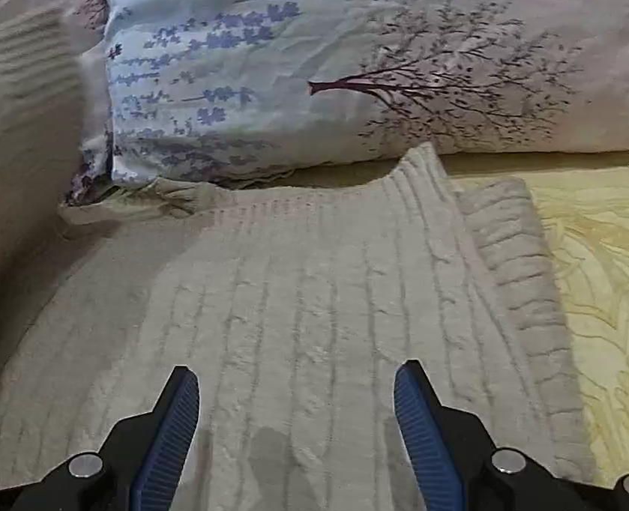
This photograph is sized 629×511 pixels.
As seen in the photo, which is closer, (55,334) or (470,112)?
(55,334)

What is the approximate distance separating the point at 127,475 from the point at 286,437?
0.067 m

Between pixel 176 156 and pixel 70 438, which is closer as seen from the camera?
pixel 70 438

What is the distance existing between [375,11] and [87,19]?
0.690 ft

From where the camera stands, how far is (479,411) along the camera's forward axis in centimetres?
12.8

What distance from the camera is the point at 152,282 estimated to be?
19.8 centimetres

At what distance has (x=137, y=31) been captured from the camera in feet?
0.791

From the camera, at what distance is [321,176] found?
0.268 metres

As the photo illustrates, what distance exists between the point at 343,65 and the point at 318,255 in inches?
3.88

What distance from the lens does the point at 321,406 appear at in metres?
0.141

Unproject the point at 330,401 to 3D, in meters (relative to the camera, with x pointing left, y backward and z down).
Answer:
(-0.005, -0.142, 0.046)

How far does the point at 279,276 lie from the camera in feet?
0.625

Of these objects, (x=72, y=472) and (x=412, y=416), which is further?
(x=412, y=416)

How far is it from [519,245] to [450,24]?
111mm

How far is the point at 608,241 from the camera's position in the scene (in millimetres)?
192

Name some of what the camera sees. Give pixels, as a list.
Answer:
- beige cable-knit sweater (314, 370)

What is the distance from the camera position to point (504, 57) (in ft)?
0.655

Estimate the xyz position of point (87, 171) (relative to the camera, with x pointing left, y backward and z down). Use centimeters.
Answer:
(16.5, -30.3, -6.1)
